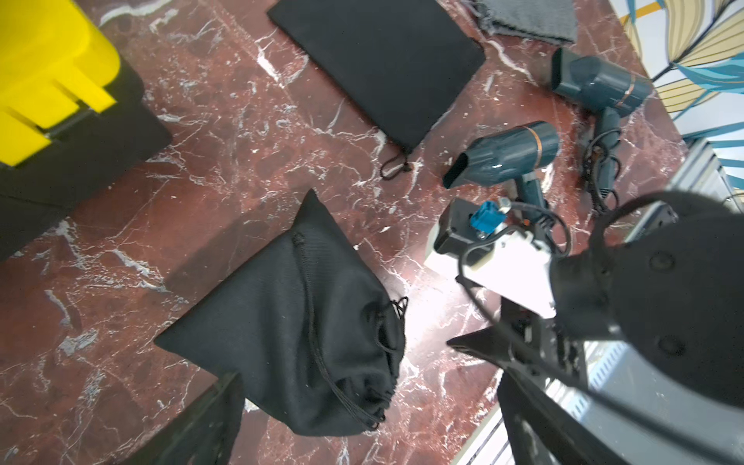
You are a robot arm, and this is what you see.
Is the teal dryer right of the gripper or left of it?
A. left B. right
B
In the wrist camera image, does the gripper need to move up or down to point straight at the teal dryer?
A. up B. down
A
